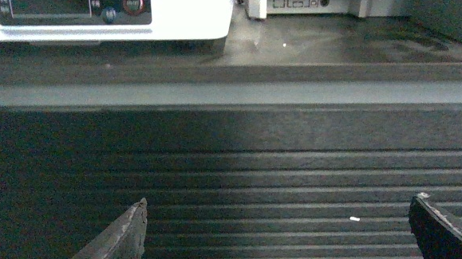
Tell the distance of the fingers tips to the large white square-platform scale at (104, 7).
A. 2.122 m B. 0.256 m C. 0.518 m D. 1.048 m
B. 0.256 m
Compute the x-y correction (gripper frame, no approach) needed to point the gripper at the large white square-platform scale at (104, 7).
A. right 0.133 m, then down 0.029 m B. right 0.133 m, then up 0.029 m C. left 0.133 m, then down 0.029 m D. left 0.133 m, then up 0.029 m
D. left 0.133 m, then up 0.029 m
